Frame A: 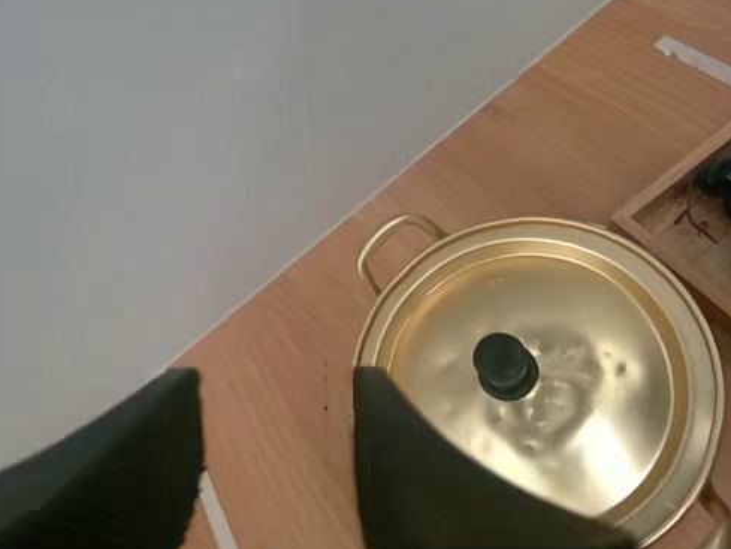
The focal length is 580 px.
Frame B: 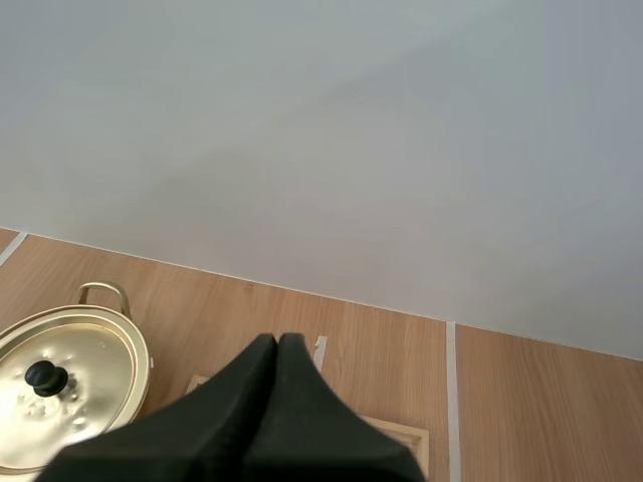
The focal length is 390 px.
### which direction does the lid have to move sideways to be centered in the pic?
right

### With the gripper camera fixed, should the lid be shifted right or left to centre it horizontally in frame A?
left

